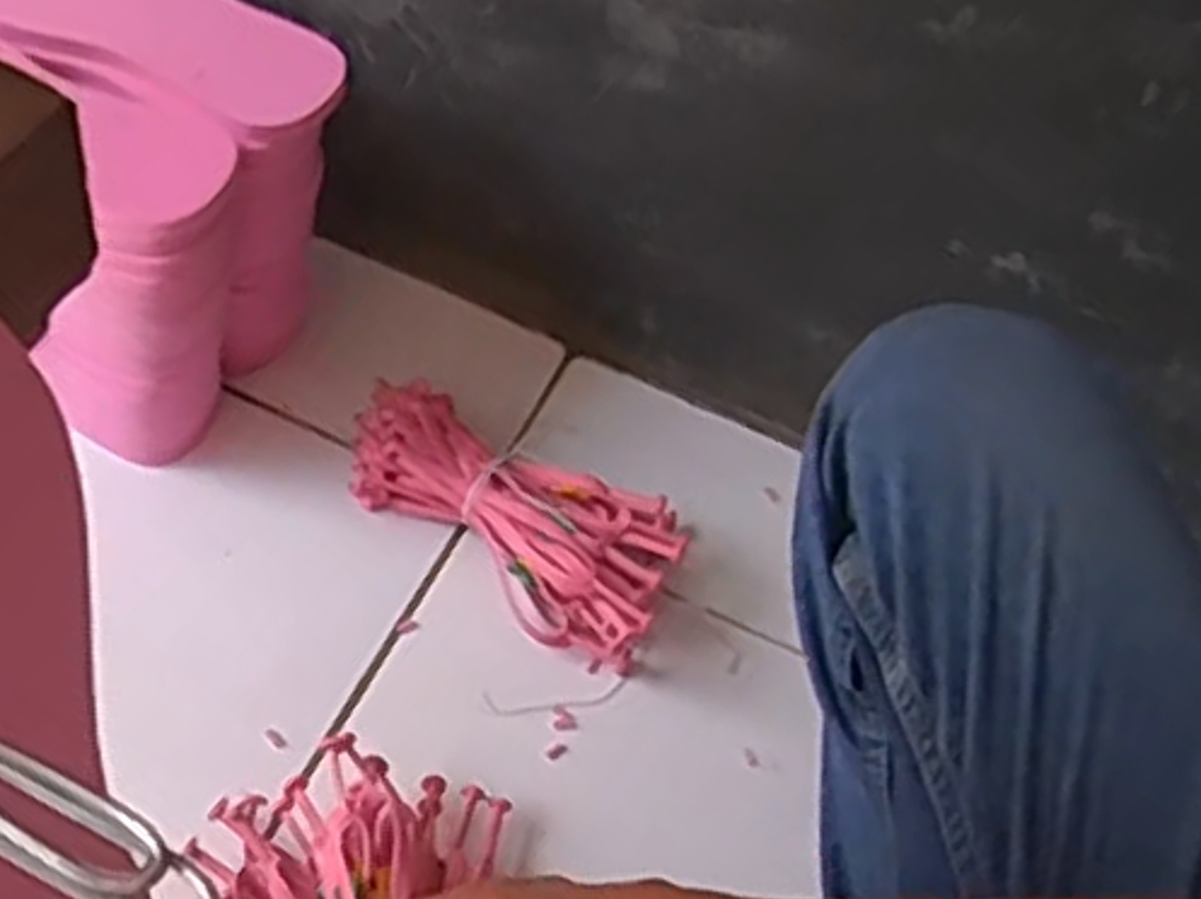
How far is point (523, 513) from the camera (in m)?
0.80
